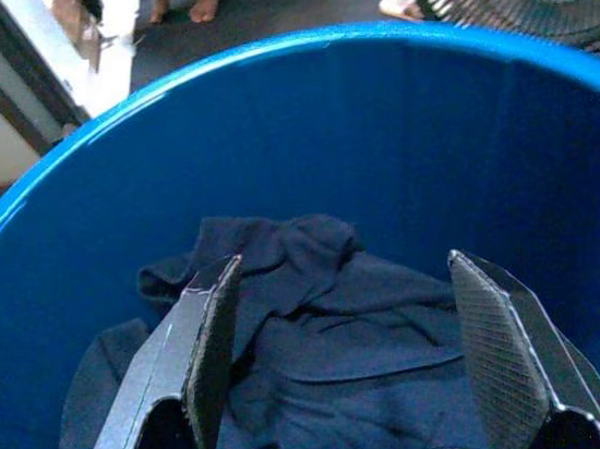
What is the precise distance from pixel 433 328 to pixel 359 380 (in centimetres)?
5.9

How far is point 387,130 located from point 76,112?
1005mm

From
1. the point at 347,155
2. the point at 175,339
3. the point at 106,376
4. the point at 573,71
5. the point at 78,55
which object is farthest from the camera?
the point at 78,55

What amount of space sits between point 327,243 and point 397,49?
13.0cm

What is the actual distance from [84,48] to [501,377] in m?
1.45

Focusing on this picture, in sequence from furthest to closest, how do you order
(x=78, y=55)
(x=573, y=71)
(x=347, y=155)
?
(x=78, y=55)
(x=347, y=155)
(x=573, y=71)

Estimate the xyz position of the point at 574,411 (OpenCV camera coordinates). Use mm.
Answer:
(40, 27, 67)

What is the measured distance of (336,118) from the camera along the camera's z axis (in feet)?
0.83

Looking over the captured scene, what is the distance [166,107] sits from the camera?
0.782 feet

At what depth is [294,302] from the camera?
0.28 m

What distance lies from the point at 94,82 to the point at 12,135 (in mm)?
372

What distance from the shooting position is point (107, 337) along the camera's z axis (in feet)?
0.79

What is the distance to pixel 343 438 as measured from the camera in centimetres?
22.4

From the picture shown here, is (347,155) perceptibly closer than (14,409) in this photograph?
No

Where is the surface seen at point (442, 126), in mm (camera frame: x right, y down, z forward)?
(72, -49, 225)

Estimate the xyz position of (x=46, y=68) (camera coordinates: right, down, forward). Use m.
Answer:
(-0.560, -0.346, 0.959)

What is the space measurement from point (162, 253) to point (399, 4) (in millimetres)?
1162

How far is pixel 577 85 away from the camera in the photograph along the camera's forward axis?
0.17m

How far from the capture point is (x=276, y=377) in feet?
0.84

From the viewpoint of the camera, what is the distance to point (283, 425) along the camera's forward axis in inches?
9.31

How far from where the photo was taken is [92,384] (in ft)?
0.72

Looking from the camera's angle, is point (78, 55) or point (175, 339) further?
point (78, 55)

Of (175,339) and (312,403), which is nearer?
(175,339)
